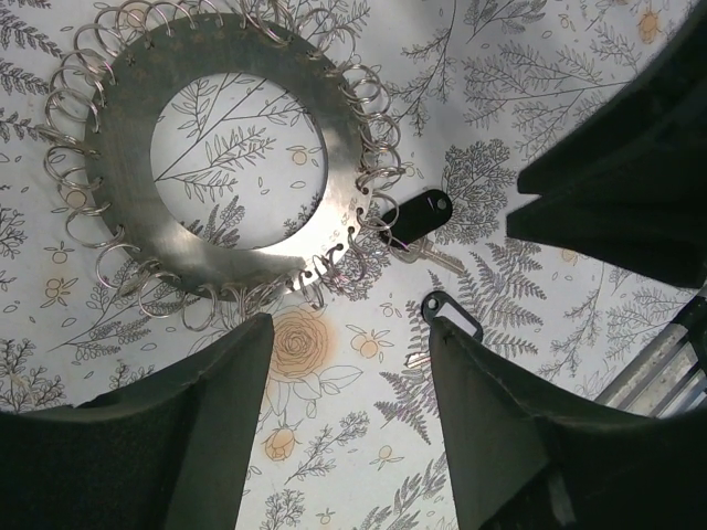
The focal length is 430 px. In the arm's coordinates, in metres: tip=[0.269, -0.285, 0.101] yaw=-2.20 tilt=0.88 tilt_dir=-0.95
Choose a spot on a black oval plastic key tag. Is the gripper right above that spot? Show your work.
Black oval plastic key tag: at (425, 212)
Where the gripper would land: (289, 296)
Gap right in the picture ≈ 0.080 m
Gap up in the picture ≈ 0.047 m
Picture right, in the arm's axes = (cos(yaw), sin(yaw)) = (cos(-2.20), sin(-2.20)) = (-0.589, -0.808)
Picture up, in the arm's axes = (-sin(yaw), cos(yaw)) = (0.808, -0.589)
Move = gap right × picture right + gap up × picture up = 0.080 × (-0.589, -0.808) + 0.047 × (0.808, -0.589) = (-0.009, -0.092) m
Goal = tip + move = (0.269, -0.285) + (-0.009, -0.092) = (0.260, -0.377) m
Distance to move = √((-0.009)² + (-0.092)²) = 0.092 m
Lined up (within 0.02 m)? 0.092 ≥ 0.02, so no
